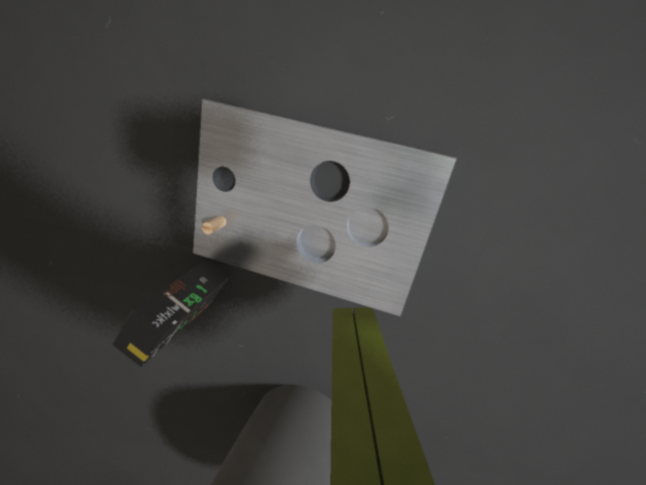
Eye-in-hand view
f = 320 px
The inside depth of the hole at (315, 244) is 0.4 inches.
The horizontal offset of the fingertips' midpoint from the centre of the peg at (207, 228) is 3.9 inches.
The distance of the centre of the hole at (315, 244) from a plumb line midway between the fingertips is 1.4 inches.
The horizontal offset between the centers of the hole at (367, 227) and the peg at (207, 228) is 3.8 inches.
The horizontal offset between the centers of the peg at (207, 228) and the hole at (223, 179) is 1.1 inches.
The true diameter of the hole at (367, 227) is 1.0 inches.
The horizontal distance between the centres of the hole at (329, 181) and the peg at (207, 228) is 3.1 inches.
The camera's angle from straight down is 23°.
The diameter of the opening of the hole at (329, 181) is 0.9 inches.
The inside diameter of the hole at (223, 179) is 0.6 inches.
